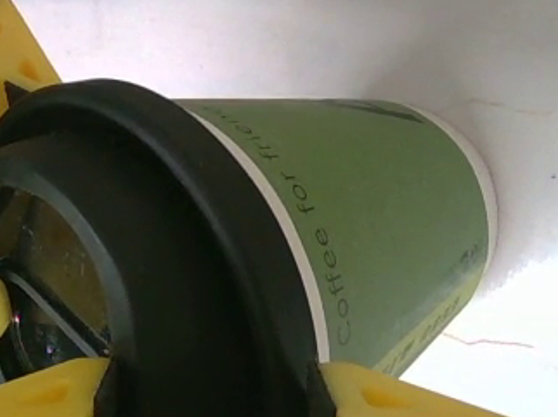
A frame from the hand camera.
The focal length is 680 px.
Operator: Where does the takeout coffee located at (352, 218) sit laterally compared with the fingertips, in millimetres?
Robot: Right by 22 mm.
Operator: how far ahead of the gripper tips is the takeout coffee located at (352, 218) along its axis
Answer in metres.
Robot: 0.028 m.
